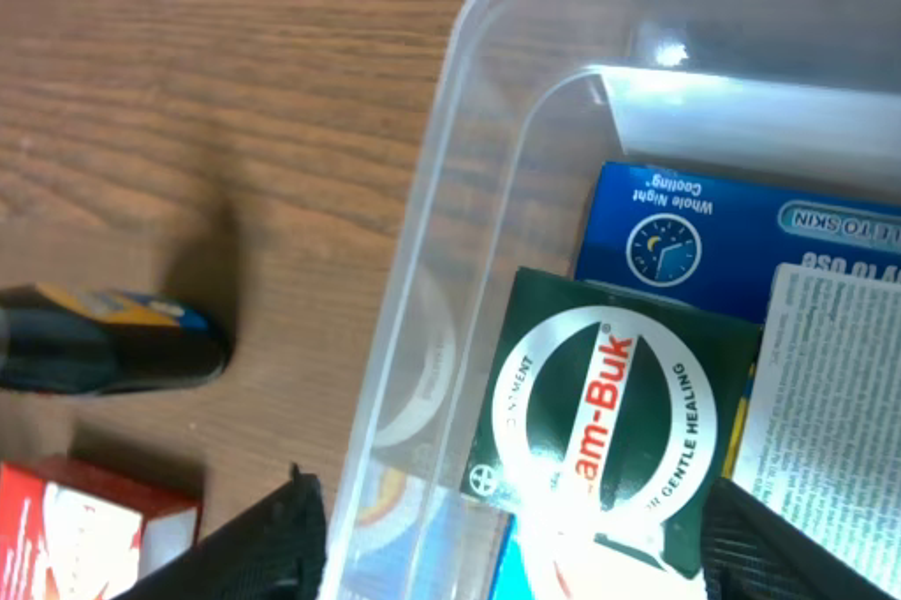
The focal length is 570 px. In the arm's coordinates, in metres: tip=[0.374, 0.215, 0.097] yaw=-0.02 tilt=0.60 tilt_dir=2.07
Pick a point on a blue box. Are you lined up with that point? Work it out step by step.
Blue box: at (690, 236)
Where the gripper would land if lowered straight down: (579, 468)
Error right in the picture ≈ 0.028 m
Error up in the picture ≈ 0.062 m
Picture right, in the arm's axes = (cos(yaw), sin(yaw)) = (cos(-0.02), sin(-0.02)) = (1.000, -0.020)
Picture up, in the arm's axes = (-sin(yaw), cos(yaw)) = (0.020, 1.000)
Move = error right * picture right + error up * picture up = 0.028 * (1.000, -0.020) + 0.062 * (0.020, 1.000) = (0.029, 0.061) m
Goal = tip + move = (0.374, 0.215) + (0.029, 0.061) = (0.403, 0.276) m
Distance to move = sqrt(0.029^2 + 0.061^2) = 0.068 m
Lined up (within 0.02 m)? 0.068 >= 0.02, so no
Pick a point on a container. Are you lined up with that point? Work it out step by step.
Container: at (683, 64)
Where the gripper would land if lowered straight down: (579, 468)
Error right in the picture ≈ 0.027 m
Error up in the picture ≈ 0.090 m
Picture right, in the arm's axes = (cos(yaw), sin(yaw)) = (cos(-0.02), sin(-0.02)) = (1.000, -0.020)
Picture up, in the arm's axes = (-sin(yaw), cos(yaw)) = (0.020, 1.000)
Move = error right * picture right + error up * picture up = 0.027 * (1.000, -0.020) + 0.090 * (0.020, 1.000) = (0.029, 0.089) m
Goal = tip + move = (0.374, 0.215) + (0.029, 0.089) = (0.403, 0.304) m
Distance to move = sqrt(0.029^2 + 0.089^2) = 0.094 m
Lined up (within 0.02 m)? 0.094 >= 0.02, so no
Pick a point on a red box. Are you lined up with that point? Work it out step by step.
Red box: at (92, 528)
Where the gripper would land if lowered straight down: (579, 468)
Error right in the picture ≈ -0.205 m
Error up in the picture ≈ -0.042 m
Picture right, in the arm's axes = (cos(yaw), sin(yaw)) = (cos(-0.02), sin(-0.02)) = (1.000, -0.020)
Picture up, in the arm's axes = (-sin(yaw), cos(yaw)) = (0.020, 1.000)
Move = error right * picture right + error up * picture up = -0.205 * (1.000, -0.020) + (-0.042) * (0.020, 1.000) = (-0.206, -0.038) m
Goal = tip + move = (0.374, 0.215) + (-0.206, -0.038) = (0.168, 0.177) m
Distance to move = sqrt((-0.206)^2 + (-0.038)^2) = 0.209 m
Lined up (within 0.02 m)? 0.209 >= 0.02, so no
